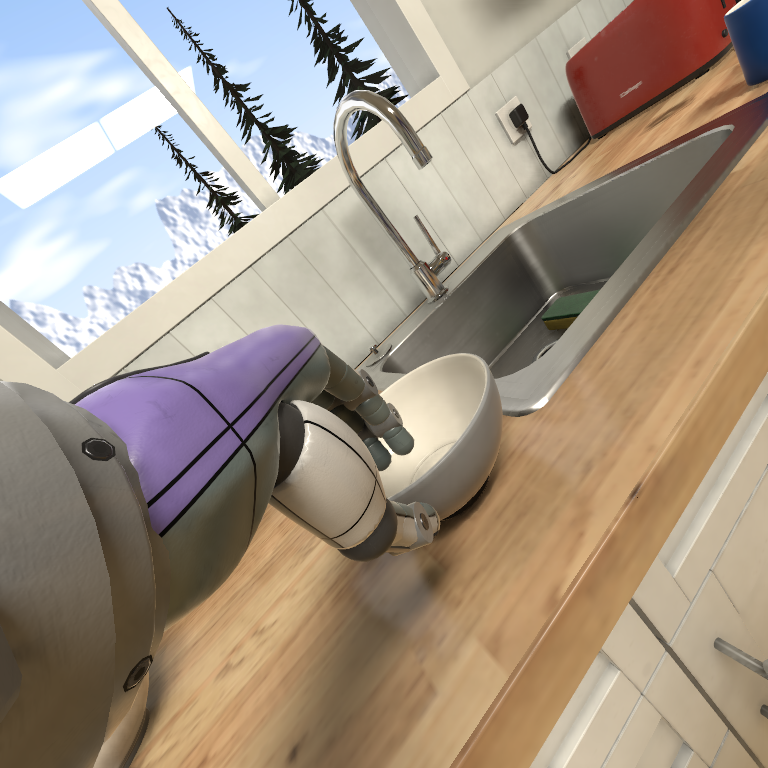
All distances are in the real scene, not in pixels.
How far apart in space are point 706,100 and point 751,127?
0.905 ft

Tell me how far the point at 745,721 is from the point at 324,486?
0.498 meters

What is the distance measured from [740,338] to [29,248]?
266.2cm

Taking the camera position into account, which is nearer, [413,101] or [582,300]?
[582,300]

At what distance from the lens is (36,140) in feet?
5.845

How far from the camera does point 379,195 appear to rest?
0.767 m

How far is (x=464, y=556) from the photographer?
0.214 metres

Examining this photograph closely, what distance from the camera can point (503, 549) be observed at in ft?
0.657

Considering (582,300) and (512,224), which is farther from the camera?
(512,224)

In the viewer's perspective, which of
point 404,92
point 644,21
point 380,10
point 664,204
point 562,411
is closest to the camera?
point 562,411

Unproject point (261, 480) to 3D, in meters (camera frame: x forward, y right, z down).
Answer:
(0.072, -0.025, 0.020)

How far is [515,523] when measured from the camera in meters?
0.208

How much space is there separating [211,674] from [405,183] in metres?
0.876

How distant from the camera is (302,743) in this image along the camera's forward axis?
0.192 meters

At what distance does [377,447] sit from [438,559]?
92 millimetres

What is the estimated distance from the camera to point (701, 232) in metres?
0.303

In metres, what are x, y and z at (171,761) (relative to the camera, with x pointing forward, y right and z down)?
(0.247, -0.150, 0.267)

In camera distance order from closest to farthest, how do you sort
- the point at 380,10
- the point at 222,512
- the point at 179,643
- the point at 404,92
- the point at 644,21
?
1. the point at 222,512
2. the point at 179,643
3. the point at 644,21
4. the point at 380,10
5. the point at 404,92

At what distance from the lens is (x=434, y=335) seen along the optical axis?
27.32 inches

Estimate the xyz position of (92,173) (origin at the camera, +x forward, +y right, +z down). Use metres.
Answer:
(1.875, -1.562, -1.128)

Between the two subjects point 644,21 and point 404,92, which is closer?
point 644,21

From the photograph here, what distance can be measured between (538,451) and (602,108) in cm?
99.8

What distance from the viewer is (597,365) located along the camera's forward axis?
0.264 m
